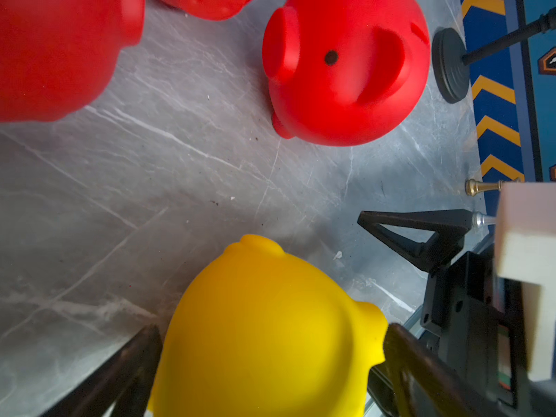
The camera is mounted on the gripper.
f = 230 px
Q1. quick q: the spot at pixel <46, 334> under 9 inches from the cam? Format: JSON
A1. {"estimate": true}

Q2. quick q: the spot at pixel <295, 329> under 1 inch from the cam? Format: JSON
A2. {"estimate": false}

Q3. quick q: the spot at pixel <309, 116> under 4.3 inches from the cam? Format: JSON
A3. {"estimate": false}

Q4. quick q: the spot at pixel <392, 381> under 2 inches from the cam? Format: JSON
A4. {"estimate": false}

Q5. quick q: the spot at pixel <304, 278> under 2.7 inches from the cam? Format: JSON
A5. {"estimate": false}

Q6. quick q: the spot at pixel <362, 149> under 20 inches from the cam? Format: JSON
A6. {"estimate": true}

